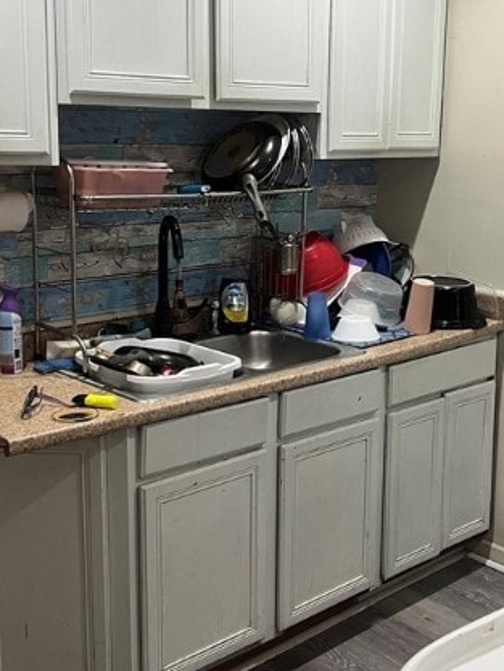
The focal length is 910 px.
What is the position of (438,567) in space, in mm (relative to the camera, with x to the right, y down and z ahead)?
(673, 832, 3299)

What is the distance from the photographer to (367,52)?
2943 mm

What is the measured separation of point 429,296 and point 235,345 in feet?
2.21

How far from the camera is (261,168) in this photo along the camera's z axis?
2800 millimetres

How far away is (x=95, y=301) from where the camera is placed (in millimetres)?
2779

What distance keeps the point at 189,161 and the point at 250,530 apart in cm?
117

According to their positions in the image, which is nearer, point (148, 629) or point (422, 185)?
point (148, 629)

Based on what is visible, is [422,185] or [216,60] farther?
[422,185]

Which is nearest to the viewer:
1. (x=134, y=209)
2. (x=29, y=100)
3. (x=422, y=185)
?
(x=29, y=100)

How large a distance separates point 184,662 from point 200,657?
5 centimetres

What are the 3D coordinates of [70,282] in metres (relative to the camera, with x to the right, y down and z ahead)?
(-0.53, -0.16, 2.72)

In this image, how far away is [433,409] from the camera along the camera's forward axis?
3011 mm

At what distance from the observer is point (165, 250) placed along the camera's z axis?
110 inches

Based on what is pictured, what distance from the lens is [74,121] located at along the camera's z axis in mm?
2625

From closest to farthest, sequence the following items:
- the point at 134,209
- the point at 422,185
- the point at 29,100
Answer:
the point at 29,100, the point at 134,209, the point at 422,185

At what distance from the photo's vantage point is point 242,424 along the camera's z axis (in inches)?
97.2

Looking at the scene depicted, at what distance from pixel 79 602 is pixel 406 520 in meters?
1.16

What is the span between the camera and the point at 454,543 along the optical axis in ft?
10.5

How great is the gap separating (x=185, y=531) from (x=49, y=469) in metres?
0.40

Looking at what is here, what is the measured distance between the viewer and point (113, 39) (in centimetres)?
236

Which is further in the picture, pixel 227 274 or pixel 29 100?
pixel 227 274

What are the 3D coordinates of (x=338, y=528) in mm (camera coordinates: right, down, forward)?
(266, 586, 2800)

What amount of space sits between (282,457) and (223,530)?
26 centimetres
